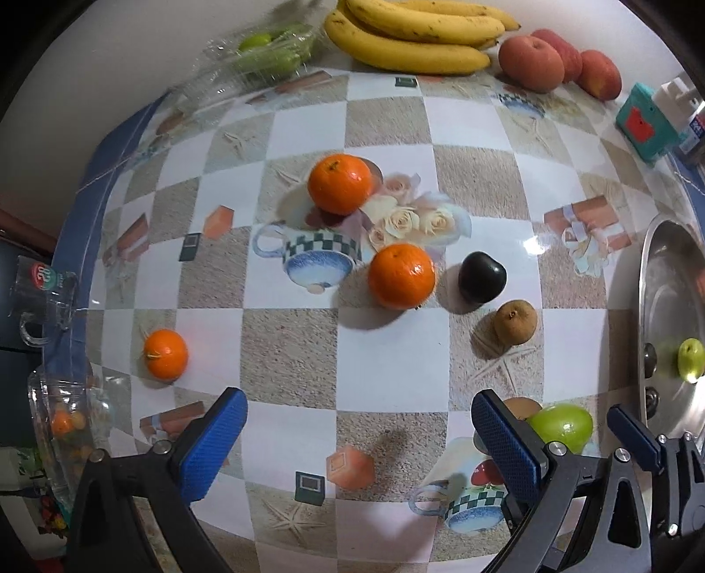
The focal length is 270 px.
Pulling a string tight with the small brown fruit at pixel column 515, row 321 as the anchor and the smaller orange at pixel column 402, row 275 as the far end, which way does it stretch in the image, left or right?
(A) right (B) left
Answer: B
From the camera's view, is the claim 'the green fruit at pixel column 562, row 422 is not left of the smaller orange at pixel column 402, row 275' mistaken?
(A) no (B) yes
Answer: A
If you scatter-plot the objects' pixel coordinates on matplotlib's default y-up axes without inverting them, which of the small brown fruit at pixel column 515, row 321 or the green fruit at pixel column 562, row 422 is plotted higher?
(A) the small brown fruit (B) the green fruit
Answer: B
